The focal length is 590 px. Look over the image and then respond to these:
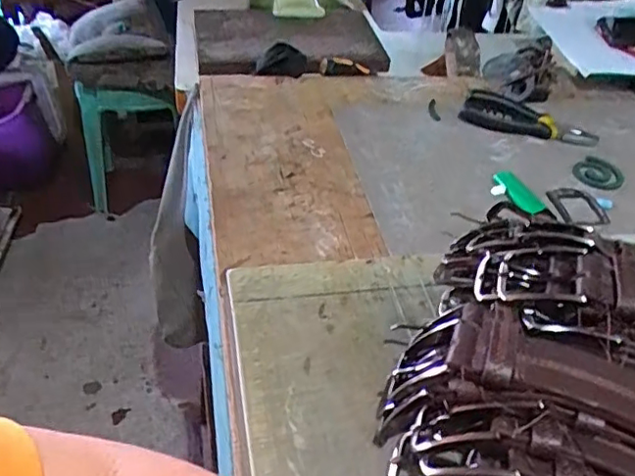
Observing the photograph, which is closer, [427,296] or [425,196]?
[427,296]

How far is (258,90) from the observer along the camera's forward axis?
753 millimetres

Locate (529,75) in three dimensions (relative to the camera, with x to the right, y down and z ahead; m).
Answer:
(0.278, -0.213, 0.778)

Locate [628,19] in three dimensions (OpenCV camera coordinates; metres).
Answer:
(0.477, -0.336, 0.911)

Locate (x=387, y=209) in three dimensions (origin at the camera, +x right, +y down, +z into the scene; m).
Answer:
(0.068, -0.028, 0.577)

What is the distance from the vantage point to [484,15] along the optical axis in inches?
45.48

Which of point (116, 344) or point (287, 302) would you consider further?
point (116, 344)

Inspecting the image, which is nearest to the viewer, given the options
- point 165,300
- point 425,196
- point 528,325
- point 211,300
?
point 528,325

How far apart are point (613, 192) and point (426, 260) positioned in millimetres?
273

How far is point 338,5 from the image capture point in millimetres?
1002

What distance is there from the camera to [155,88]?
159.6cm

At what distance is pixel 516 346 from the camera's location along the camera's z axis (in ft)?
1.05

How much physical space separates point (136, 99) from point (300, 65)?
0.93 metres

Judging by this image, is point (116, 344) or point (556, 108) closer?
point (556, 108)

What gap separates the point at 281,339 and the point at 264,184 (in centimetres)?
21.3

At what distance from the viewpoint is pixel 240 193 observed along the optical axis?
0.58 metres

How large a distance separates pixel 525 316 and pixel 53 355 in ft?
4.49

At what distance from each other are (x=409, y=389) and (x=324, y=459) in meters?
0.07

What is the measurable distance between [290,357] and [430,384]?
113mm

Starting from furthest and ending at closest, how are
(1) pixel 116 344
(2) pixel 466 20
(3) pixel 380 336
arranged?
(1) pixel 116 344 → (2) pixel 466 20 → (3) pixel 380 336

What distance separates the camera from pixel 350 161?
2.011 ft

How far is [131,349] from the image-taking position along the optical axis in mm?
1400

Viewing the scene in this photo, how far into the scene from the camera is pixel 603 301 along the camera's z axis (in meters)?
0.36
